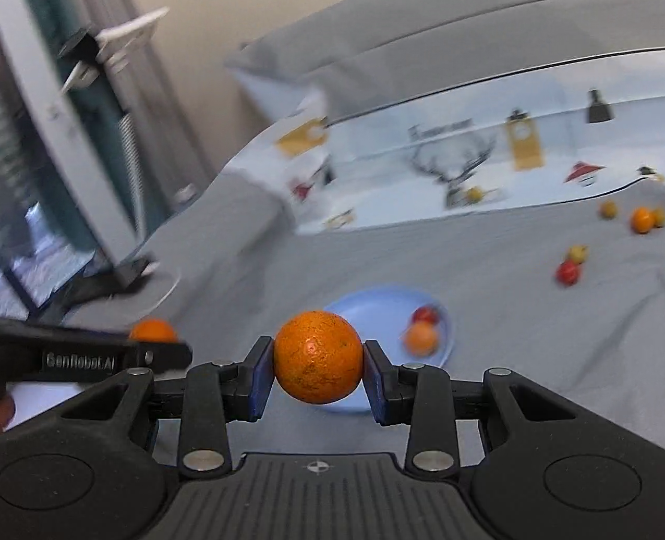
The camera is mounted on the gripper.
camera-to-spot at column 336, row 23 minus camera-to-spot at column 242, row 503?
A: 25.2 inches B: 54.7 inches
A
The spot at column 503, row 32 vs the spot at column 171, row 62, which is nearer the lens?
A: the spot at column 503, row 32 B: the spot at column 171, row 62
A
What's the depth to the spot at column 156, row 63?
A: 375.0 inches B: 177.0 inches C: 39.5 inches D: 83.6 inches
C
Please report the distance between the lens and the spot at column 578, row 296.
A: 3.4 inches B: 7.3 inches C: 1.6 inches D: 15.7 inches
D
Based on this photo, what's the distance between the spot at column 242, row 503 and the spot at column 352, row 262?
A: 23.4 inches B: 42.9 inches C: 12.8 inches D: 7.0 inches
A
How far does the camera sit from the spot at column 352, row 262?
A: 53.1 inches B: 112.0 inches C: 25.1 inches
C
Based on this photo, what's the distance between the spot at column 578, row 296 and the spot at column 336, row 23?
A: 26.5 inches B: 47.4 inches
A
